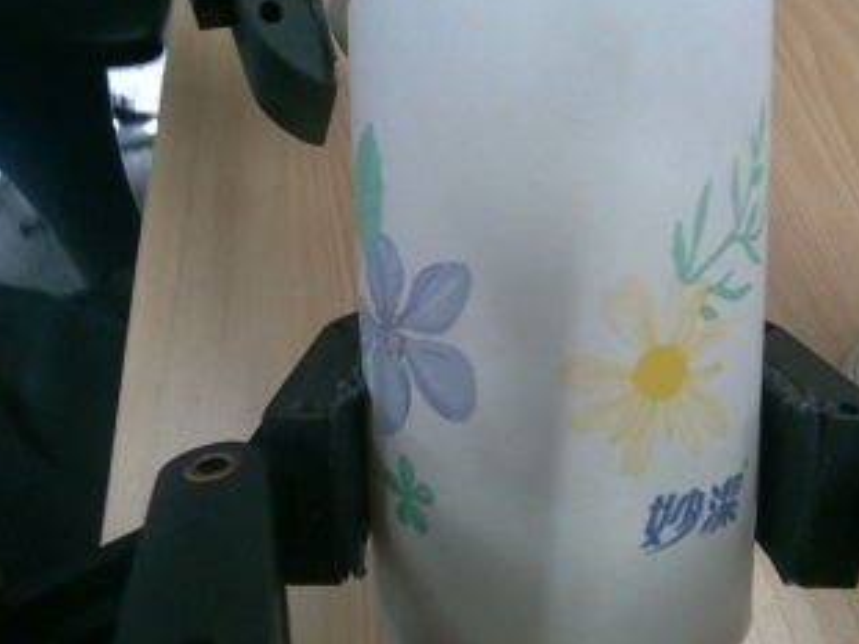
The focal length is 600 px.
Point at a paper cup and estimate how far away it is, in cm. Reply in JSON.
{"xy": [562, 103], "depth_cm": 5.5}
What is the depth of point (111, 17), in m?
0.339
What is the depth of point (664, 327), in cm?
6.1
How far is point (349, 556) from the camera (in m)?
0.075
